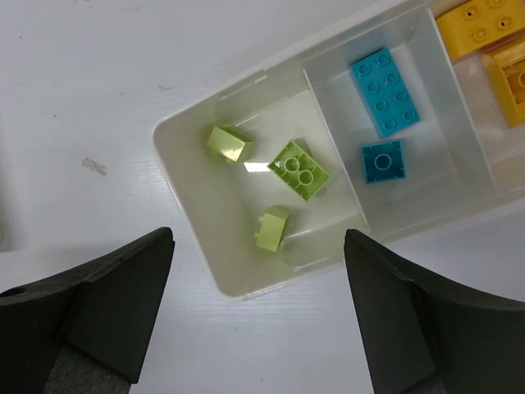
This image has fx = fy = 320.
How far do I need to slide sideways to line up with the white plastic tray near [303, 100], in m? It's 0.035 metres to the right.
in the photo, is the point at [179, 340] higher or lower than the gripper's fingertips In the photo, the point at [179, 340] appears lower than the gripper's fingertips.
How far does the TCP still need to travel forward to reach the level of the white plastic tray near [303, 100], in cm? Approx. 16.9 centimetres.
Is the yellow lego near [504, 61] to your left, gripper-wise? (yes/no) no
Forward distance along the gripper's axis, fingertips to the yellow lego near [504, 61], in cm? Around 14.7 centimetres to go.
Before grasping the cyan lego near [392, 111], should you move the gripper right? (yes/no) yes
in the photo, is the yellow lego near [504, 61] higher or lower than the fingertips In the photo, the yellow lego near [504, 61] appears higher than the fingertips.
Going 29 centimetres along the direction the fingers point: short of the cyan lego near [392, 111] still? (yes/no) no
